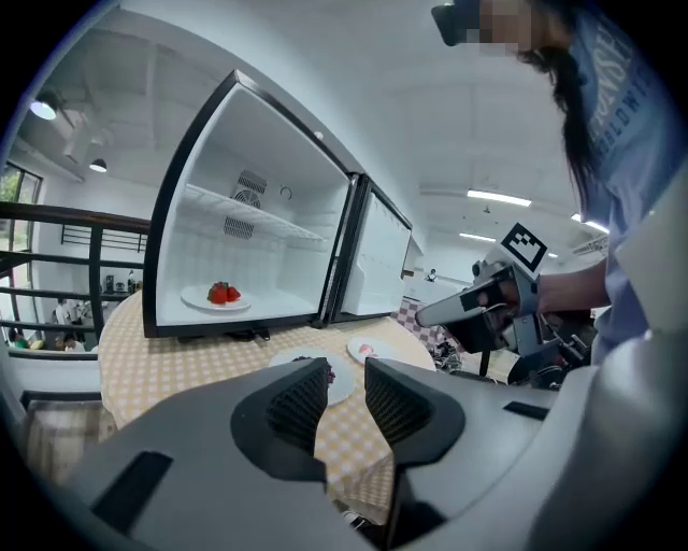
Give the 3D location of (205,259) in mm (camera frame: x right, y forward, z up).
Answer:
(-375, 357, 47)

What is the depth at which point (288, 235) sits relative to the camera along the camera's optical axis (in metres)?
0.530

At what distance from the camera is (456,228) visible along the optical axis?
5032 mm

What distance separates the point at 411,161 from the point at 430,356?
149.97 inches

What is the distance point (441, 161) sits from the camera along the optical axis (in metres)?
2.677

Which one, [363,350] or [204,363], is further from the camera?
[363,350]

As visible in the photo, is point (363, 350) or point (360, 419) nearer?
point (360, 419)

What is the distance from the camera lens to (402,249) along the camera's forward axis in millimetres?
706

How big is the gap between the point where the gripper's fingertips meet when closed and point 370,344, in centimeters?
36.0

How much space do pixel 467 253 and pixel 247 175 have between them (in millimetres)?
6607

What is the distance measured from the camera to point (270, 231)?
19.90 inches

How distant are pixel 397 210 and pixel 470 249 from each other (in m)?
6.172

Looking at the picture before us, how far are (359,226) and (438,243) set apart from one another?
625.3 centimetres

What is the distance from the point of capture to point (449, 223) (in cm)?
492.7

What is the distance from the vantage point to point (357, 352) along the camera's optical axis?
1.250 feet

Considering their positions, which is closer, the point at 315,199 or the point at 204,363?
the point at 204,363

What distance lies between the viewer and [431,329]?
144.7cm

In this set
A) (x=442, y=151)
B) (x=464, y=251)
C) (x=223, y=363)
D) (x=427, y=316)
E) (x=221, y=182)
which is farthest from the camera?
(x=464, y=251)

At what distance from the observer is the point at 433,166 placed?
2868 mm

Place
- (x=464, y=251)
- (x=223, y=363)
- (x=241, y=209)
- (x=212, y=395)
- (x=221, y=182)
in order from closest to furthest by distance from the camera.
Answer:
(x=212, y=395), (x=223, y=363), (x=241, y=209), (x=221, y=182), (x=464, y=251)

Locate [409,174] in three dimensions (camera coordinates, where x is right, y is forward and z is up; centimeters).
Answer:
(137.6, 306.2, 222.7)

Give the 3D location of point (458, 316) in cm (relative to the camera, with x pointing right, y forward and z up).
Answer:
(12.9, 16.1, -4.5)

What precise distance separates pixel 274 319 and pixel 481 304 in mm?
381

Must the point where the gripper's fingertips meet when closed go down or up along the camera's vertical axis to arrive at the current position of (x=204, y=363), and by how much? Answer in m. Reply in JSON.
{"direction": "down", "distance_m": 0.089}

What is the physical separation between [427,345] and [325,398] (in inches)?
66.06

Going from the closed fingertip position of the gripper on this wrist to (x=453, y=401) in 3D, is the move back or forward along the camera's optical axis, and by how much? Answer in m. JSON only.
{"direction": "back", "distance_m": 0.062}

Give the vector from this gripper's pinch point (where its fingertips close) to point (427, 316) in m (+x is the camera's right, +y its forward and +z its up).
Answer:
(0.091, 0.072, 0.005)
